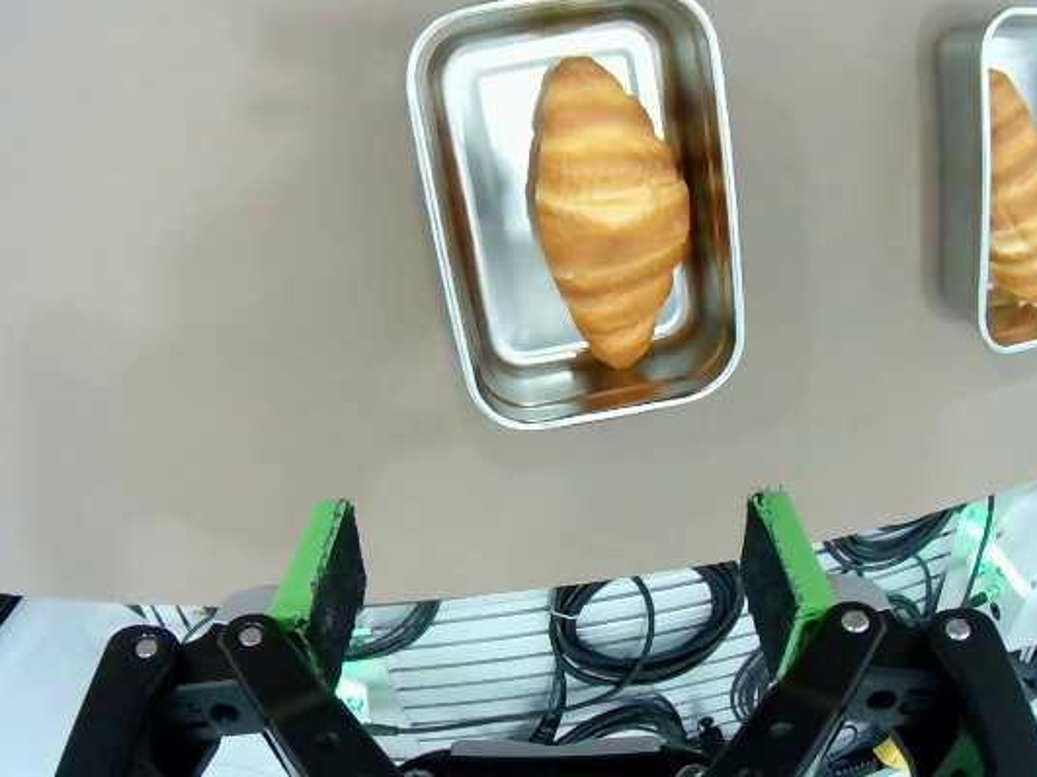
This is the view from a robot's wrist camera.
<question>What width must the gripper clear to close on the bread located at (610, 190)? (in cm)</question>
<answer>6.7 cm</answer>
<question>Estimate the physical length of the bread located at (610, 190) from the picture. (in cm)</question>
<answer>13.5 cm</answer>
